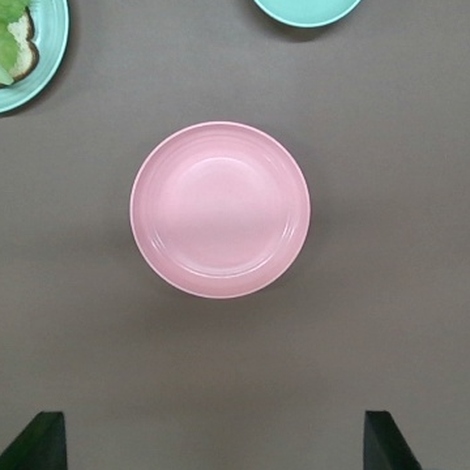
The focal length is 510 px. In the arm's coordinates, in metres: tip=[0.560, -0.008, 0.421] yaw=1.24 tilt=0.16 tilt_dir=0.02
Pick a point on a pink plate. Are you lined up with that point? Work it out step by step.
Pink plate: at (221, 210)
Spot straight below the gripper: (217, 197)
Gap right in the image ≈ 0.004 m
Gap up in the image ≈ -0.015 m
Image right, in the arm's axes = (cos(yaw), sin(yaw)) = (cos(1.24), sin(1.24)) = (0.325, 0.946)
Image up, in the arm's axes = (-sin(yaw), cos(yaw)) = (-0.946, 0.325)
Move = gap right × image right + gap up × image up = 0.004 × (0.325, 0.946) + (-0.015) × (-0.946, 0.325) = (0.015, -0.001) m
Goal = tip + move = (0.560, -0.008) + (0.015, -0.001) = (0.575, -0.009) m
Distance to move = √(0.015² + (-0.001)²) = 0.015 m
Lined up (within 0.02 m)? 0.015 < 0.02, so yes
